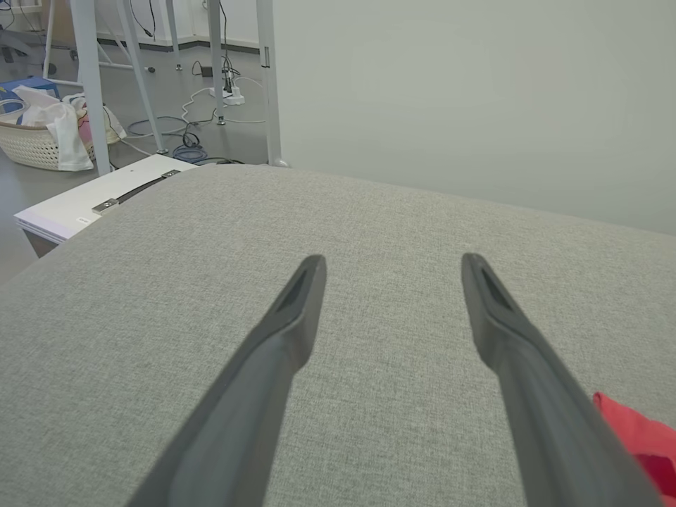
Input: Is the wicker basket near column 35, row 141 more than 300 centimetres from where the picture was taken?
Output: Nope
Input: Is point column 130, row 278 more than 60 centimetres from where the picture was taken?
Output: Nope
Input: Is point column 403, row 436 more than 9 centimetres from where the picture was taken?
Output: Yep
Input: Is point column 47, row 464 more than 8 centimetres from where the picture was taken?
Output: Yep
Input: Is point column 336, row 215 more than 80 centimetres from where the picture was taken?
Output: Nope
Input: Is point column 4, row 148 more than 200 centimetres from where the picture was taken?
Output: Nope
